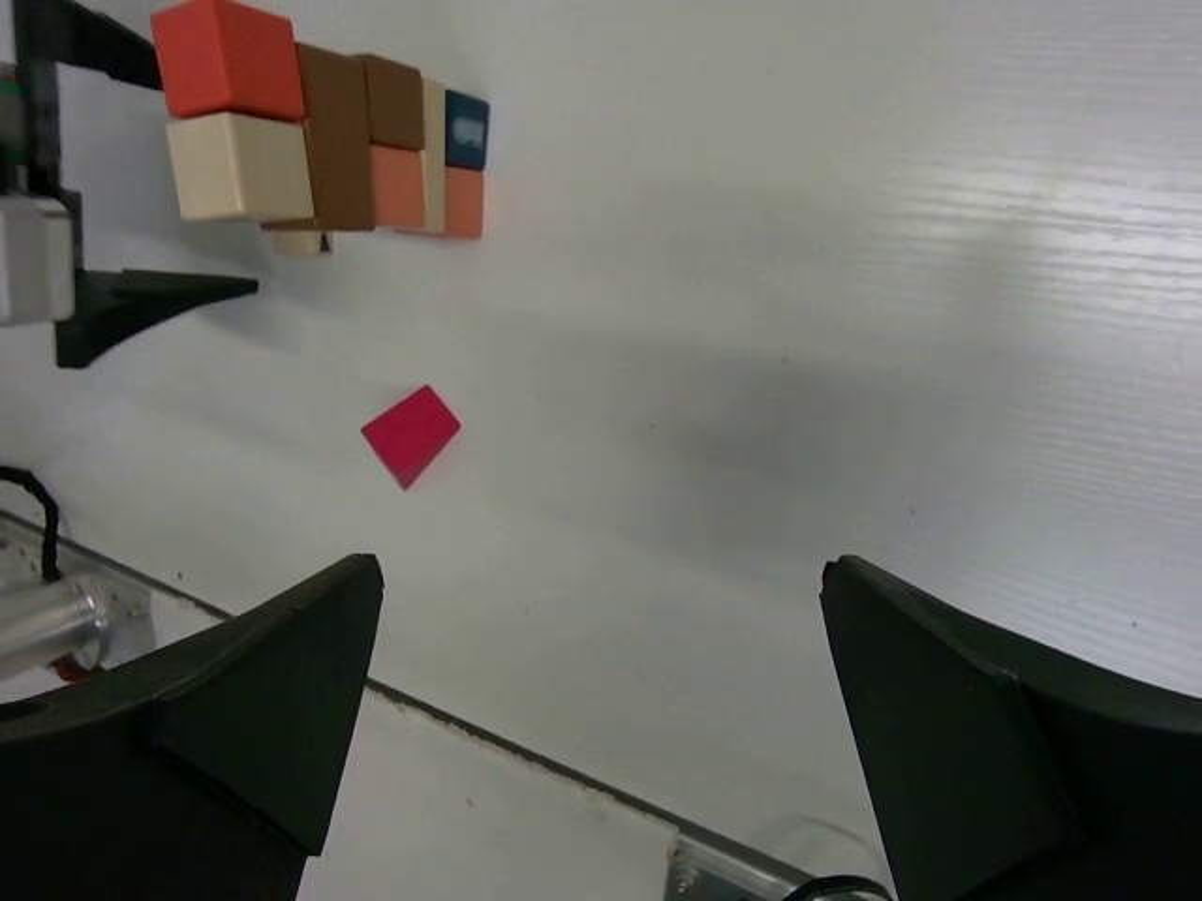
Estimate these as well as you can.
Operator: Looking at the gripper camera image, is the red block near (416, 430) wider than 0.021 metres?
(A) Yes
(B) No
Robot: A
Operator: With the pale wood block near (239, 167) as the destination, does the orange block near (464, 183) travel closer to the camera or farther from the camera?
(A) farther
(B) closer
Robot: B
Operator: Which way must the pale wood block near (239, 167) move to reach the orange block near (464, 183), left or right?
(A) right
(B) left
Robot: A
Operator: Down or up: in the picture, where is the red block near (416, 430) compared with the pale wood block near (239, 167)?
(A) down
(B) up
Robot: A
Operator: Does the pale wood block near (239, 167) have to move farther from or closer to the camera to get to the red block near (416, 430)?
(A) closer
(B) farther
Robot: B
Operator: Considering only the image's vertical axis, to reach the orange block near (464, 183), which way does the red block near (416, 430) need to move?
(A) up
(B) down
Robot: A
